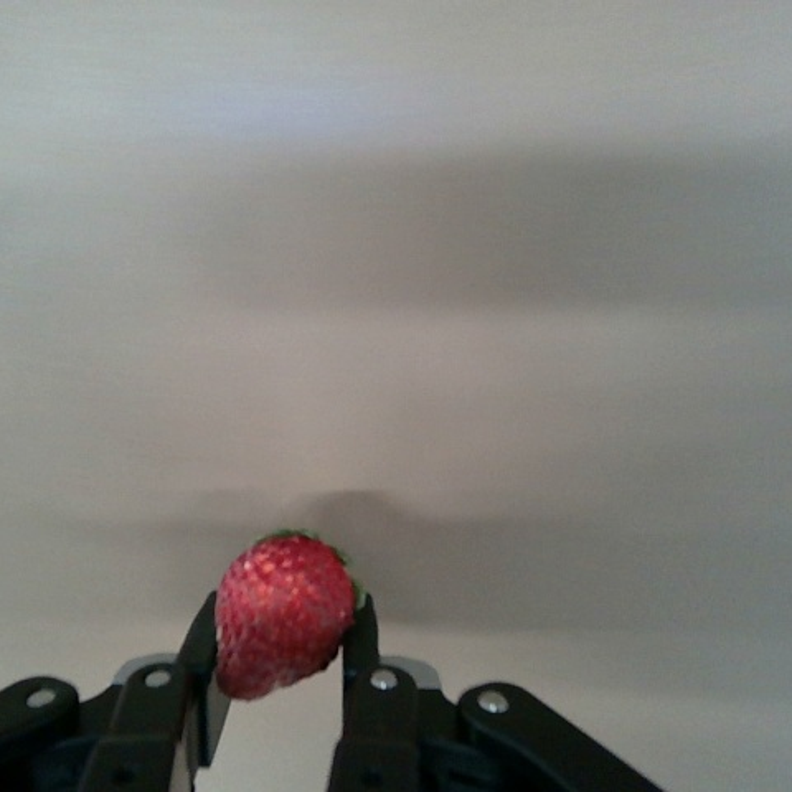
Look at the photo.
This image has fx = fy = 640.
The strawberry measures 0.030 metres across.
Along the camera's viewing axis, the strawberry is 0.127 metres out.
